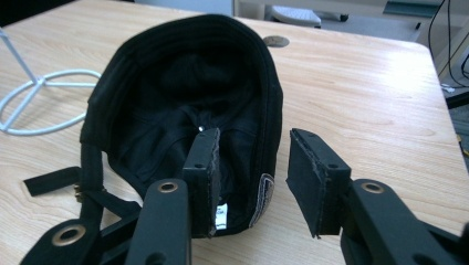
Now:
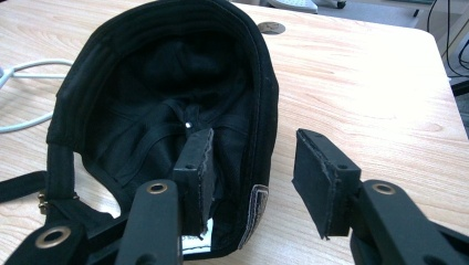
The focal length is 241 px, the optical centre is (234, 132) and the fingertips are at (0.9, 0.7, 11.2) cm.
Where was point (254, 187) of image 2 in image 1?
[263, 175]
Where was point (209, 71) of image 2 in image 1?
[220, 80]
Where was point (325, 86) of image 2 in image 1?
[326, 95]
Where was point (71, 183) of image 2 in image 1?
[100, 177]
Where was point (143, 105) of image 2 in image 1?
[160, 111]
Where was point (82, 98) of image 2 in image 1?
[109, 104]
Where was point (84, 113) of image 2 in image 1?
[110, 117]
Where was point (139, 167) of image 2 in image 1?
[158, 165]
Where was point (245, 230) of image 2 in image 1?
[254, 210]
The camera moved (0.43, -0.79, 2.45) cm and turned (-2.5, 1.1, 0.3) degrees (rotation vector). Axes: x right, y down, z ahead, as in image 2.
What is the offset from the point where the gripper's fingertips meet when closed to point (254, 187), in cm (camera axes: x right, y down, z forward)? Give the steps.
Match in image 1: (263, 175)
Lens distortion: small
With the camera's turn undone = (263, 175) rotated by (2.5, -1.1, -0.3) degrees = (258, 164)
Disparity in y = 164 - 187 = -23 px
Pixels from centre = 164 - 132 = 32 px
Depth = (focal length * move down - pixels from centre * move ahead) / disparity = (241 * (-0.79) - 32 * 2.45) / (-23) = (-190.39 - 78.4) / (-23) = -268.79 / (-23) = 11.7 cm
Right of the camera = (x - centre x) * depth / focal length = (254 - 234) * 11.7 / 241 = 1.0 cm
Down from the camera = (y - centre y) * depth / focal length = (187 - 132) * 11.7 / 241 = 2.7 cm
Offset = (right, down, depth) - fingertips = (1.0, 2.7, 11.7) - (0.9, 0.7, 11.2) = (0.1, 2.0, 0.5) cm
Between the fingers? no
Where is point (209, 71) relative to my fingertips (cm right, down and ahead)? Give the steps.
Match in image 1: (220, 80)
Lens distortion: small
With the camera's turn undone = (220, 80) rotated by (2.5, -1.1, -0.3) degrees = (215, 69)
Disparity in x = 215 - 209 = 6 px, too small to triangulate
Depth ≈ 23.8 cm
Right of the camera = (x - centre x) * depth / focal length = (209 - 234) * 23.8 / 241 = -2.5 cm
Down from the camera = (y - centre y) * depth / focal length = (71 - 132) * 23.8 / 241 = -6.0 cm
Offset = (right, down, depth) - fingertips = (-2.5, -6.0, 23.8) - (0.9, 0.7, 11.2) = (-3.4, -6.7, 12.6) cm
Between the fingers? no
